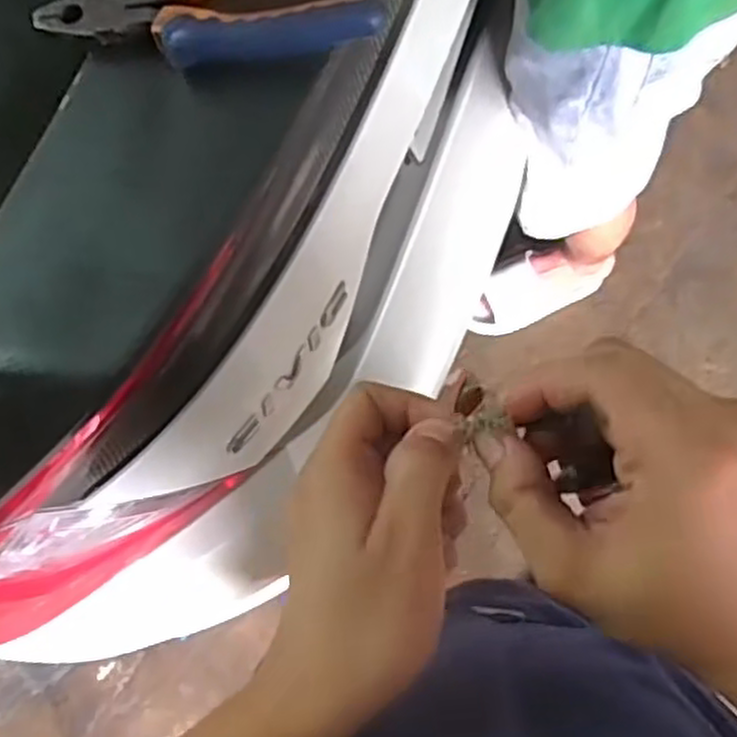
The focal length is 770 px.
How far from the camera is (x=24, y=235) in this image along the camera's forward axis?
406 mm

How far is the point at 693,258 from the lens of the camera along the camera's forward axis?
1.476m

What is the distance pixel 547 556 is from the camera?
281 millimetres

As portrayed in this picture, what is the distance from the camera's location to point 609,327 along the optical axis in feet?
4.809

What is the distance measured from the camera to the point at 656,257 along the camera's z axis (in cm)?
146.9

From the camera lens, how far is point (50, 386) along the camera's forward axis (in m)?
0.397

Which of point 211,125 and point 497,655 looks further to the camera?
point 211,125

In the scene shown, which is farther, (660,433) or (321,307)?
(321,307)

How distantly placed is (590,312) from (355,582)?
4.188 feet

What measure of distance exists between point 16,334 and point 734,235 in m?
1.379

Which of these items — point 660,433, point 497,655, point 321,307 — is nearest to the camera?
point 660,433

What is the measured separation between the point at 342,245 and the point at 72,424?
276 mm

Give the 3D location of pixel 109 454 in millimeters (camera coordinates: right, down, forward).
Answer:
(-182, 61, 520)

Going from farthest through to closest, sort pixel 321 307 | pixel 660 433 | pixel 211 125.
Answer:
1. pixel 321 307
2. pixel 211 125
3. pixel 660 433

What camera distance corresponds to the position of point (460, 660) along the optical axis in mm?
368

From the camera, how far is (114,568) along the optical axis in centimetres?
68.0

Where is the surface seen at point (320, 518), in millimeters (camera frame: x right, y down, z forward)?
(-19, 58, 288)

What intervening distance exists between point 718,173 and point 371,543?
1.406 m

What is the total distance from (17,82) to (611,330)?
1194 mm

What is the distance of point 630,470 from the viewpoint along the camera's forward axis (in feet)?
0.857

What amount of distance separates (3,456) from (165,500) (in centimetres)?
21.9

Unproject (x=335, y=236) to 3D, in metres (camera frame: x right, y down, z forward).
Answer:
(-0.027, -0.097, 0.604)
